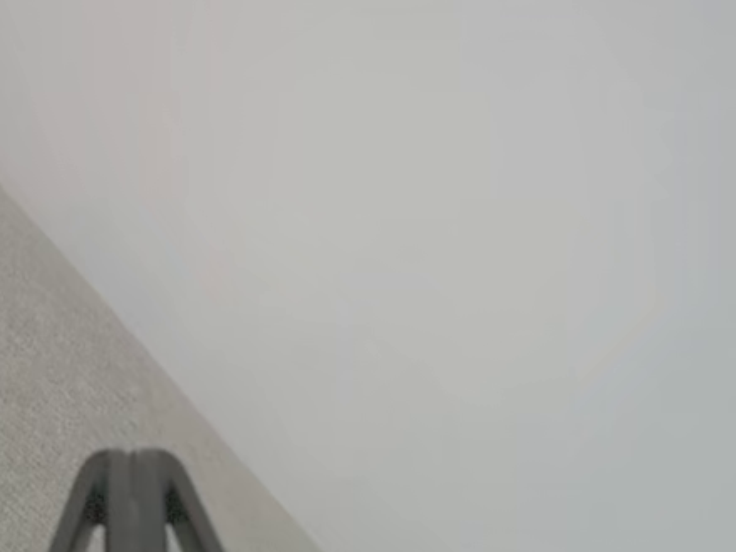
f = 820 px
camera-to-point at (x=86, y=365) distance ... 365 millimeters.
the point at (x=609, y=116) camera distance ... 638 millimeters.
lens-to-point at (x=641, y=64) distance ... 623 millimeters.
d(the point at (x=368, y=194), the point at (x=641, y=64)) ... 192 millimeters.
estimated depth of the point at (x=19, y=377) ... 306 millimeters.
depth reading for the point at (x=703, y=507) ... 808 millimeters.
